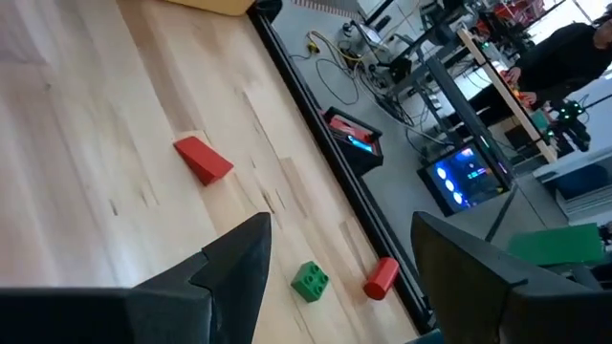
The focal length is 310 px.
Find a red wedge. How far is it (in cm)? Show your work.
Position in the image: (204, 158)
Opposite edges: (189, 167), (211, 150)
Size in the image = √((211 − 189)² + (167 − 150)²) = 28 px
Real size ≈ 3.0 cm
Depth = focal length × real size ÷ size in the image = 310 × 3.0 ÷ 28 = 33.2 cm
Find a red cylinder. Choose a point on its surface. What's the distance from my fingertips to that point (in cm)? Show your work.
Where the fingertips would meet: at (339, 227), depth ≈ 10.9 cm
Red cylinder: at (380, 277), depth ≈ 42.0 cm
Ahead = object depth − fingertip depth = 42.0 − 10.9 = 31.1 cm
Right of the fingertips ≈ 8.5 cm
Down from the fingertips ≈ 12.2 cm
Total distance = √(ahead² + right² + down²) = √(31.1² + 8.5² + 12.2²) = 34.5 cm
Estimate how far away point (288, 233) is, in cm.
38.7
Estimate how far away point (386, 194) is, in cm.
228.1
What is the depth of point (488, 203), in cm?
357.5
